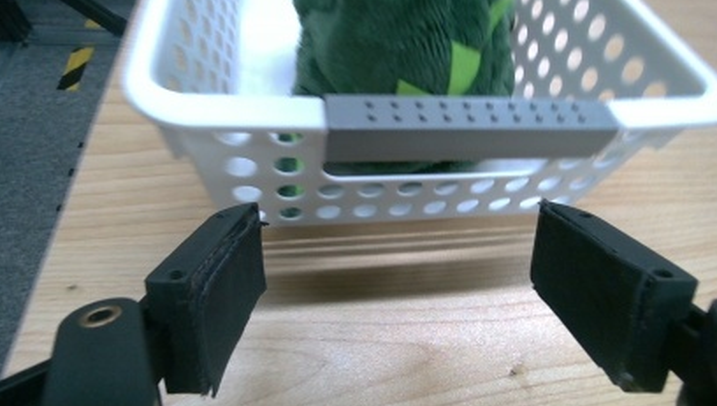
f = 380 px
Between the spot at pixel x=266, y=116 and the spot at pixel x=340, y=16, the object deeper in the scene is the spot at pixel x=340, y=16.
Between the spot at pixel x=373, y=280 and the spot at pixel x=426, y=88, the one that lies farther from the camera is the spot at pixel x=373, y=280.
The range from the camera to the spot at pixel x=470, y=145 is 104 millimeters.
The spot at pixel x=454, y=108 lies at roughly 100 millimeters from the camera.
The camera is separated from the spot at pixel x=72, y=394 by 47 millimeters.
